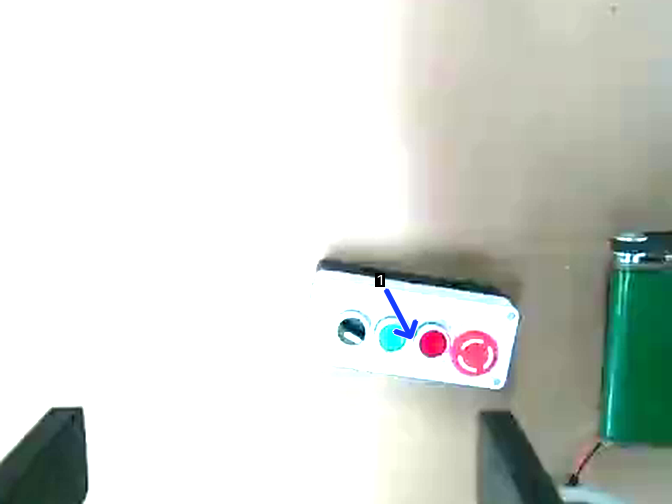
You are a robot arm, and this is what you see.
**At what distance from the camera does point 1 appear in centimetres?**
54.9

